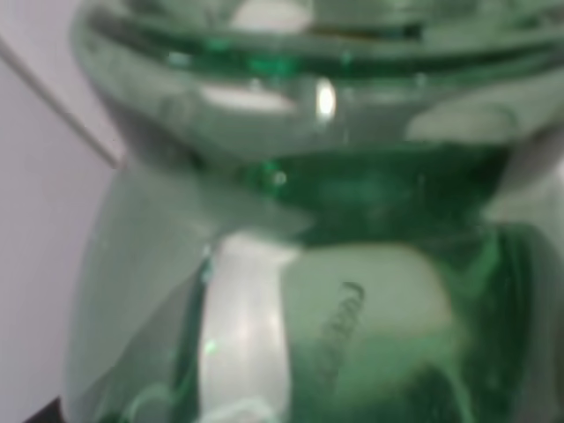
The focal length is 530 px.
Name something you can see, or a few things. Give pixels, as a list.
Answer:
- bottle (326, 265)

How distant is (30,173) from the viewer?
0.288 metres

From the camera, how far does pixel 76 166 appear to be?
0.307 m

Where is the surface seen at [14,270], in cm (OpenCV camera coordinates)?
(-14.0, 2.9, 27.7)

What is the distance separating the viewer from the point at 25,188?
0.285 m

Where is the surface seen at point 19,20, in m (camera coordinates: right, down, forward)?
(-0.138, -0.100, 0.278)

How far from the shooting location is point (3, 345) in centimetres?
27.2

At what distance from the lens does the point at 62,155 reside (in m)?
0.301

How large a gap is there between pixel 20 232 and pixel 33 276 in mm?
24

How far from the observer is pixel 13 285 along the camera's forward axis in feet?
0.907

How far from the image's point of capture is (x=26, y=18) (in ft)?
0.913

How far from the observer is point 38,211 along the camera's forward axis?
28.9 centimetres
